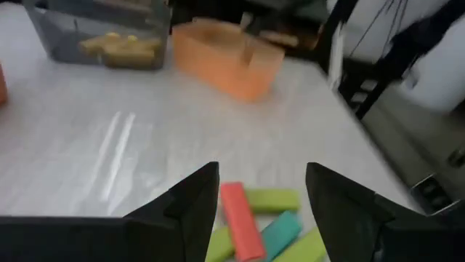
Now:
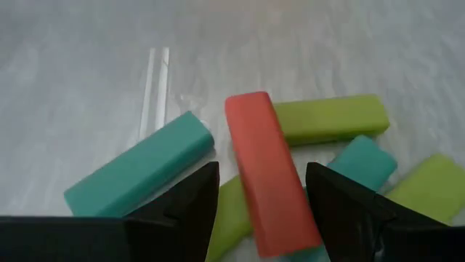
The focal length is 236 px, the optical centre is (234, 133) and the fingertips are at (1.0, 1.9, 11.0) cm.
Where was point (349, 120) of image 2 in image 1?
[280, 201]
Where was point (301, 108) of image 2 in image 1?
[258, 192]
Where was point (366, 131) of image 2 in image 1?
[289, 208]
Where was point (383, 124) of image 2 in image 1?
[297, 205]
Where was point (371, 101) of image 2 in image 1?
[292, 192]
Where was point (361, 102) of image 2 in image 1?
[287, 192]
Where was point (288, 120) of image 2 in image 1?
[251, 198]
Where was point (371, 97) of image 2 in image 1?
[292, 190]
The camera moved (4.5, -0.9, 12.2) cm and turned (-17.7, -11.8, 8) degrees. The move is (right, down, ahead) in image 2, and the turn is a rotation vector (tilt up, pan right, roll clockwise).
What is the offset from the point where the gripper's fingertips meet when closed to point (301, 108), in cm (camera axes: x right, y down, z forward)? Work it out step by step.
Same point in image 1: (258, 192)
Lens distortion: small, but the shift is too small to rely on once the turn is undone
Depth by eye ≈ 13.6 cm
Right of the camera = (x - centre x) · depth / focal length = (301 - 234) · 13.6 / 236 = 3.9 cm
Down from the camera = (y - centre y) · depth / focal length = (108 - 133) · 13.6 / 236 = -1.4 cm
From the fingertips = (right, down, depth) - fingertips = (3.9, -1.4, 13.6) - (1.0, 1.9, 11.0) = (2.9, -3.3, 2.6) cm
If I closed now, would that point be between the fingertips? no
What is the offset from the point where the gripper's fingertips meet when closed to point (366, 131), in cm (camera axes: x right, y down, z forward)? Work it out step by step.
Same point in image 1: (289, 208)
Lens distortion: small
With the camera's turn undone = (289, 208) rotated by (17.7, 11.8, -8) degrees = (345, 123)
Disparity in x = 345 - 366 = -21 px
Pixels from centre = 345 - 234 = 111 px
Depth = (focal length · move right - pixels from centre · move ahead) / disparity = (236 · 4.5 - 111 · 12.2) / (-21) = (1062 - 1354.2) / (-21) = -292.2 / (-21) = 13.9 cm
Right of the camera = (x - centre x) · depth / focal length = (366 - 234) · 13.9 / 236 = 7.8 cm
Down from the camera = (y - centre y) · depth / focal length = (131 - 133) · 13.9 / 236 = -0.1 cm
From the fingertips = (right, down, depth) - fingertips = (7.8, -0.1, 13.9) - (1.0, 1.9, 11.0) = (6.8, -2.0, 2.9) cm
If I closed now, would that point be between the fingertips? no
